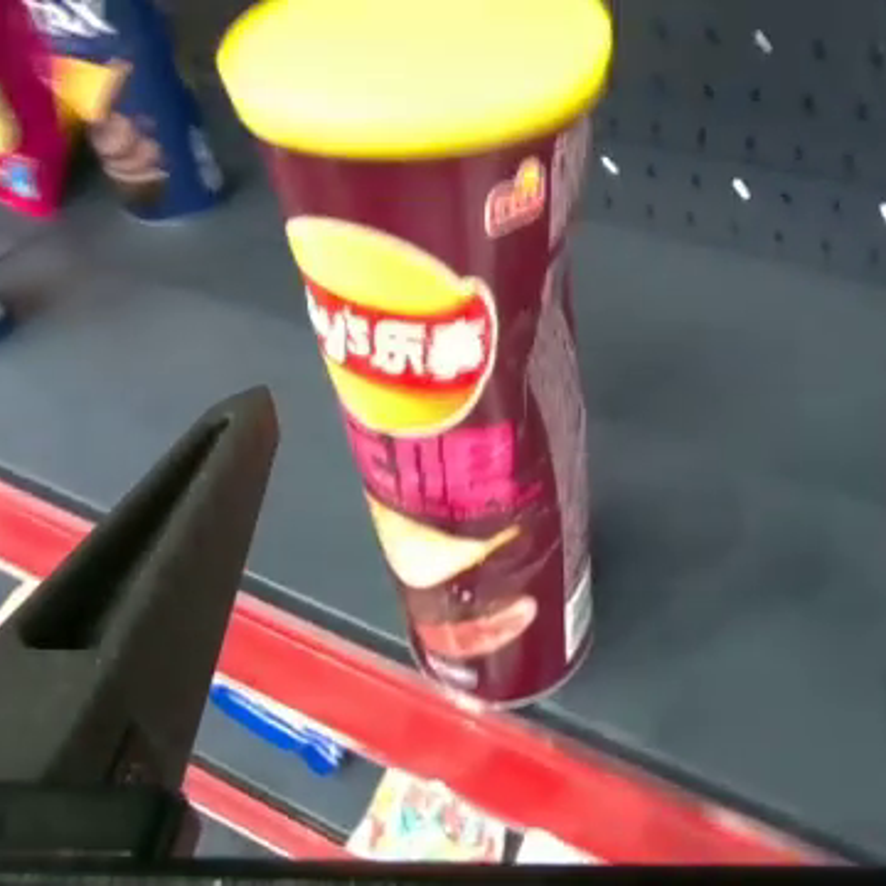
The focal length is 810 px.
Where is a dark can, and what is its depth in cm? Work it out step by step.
Location: (121, 87)
Edges: (77, 120), (183, 79)
Apparent size = sqrt((183 - 77)^2 + (120 - 79)^2) = 114 px
True size ≈ 6.2 cm
Distance = focal length * true size / apparent size = 810 * 6.2 / 114 = 44.1 cm
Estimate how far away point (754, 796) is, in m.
0.242
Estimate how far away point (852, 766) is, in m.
0.249
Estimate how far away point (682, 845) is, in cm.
24.6
